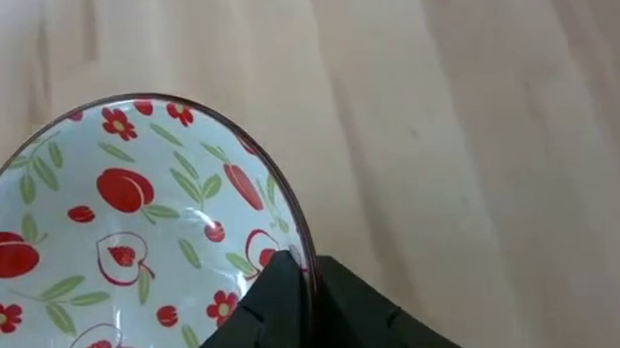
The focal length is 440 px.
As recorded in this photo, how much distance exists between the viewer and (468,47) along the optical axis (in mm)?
196

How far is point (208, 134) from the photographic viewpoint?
0.406 feet

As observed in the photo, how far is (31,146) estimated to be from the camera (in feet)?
0.414

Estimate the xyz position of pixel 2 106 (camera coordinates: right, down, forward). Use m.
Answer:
(-0.217, -0.048, 0.287)

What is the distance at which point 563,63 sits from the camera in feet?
0.601

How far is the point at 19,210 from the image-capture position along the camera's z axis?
0.130 metres

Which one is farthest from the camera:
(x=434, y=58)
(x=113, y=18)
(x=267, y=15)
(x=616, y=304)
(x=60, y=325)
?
(x=113, y=18)

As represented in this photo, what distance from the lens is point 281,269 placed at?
9.4cm

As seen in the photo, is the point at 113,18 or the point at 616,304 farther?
the point at 113,18

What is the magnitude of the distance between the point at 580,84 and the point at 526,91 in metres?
0.018

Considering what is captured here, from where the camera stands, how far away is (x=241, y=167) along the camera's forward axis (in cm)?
12.4

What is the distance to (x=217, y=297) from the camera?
0.143 m

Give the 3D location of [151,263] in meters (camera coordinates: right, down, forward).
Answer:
(-0.056, 0.031, 0.147)

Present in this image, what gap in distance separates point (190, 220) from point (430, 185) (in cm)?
10.2

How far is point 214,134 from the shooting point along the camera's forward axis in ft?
0.401

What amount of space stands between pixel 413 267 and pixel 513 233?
40 mm

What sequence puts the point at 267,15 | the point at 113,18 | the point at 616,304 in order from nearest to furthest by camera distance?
the point at 616,304, the point at 267,15, the point at 113,18

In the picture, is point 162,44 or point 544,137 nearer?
point 544,137

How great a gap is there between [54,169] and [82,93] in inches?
6.08

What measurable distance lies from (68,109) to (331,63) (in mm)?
172

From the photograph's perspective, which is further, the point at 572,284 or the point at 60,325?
the point at 572,284

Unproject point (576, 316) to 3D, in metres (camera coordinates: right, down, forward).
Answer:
(0.097, 0.052, 0.163)

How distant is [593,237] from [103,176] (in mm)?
176
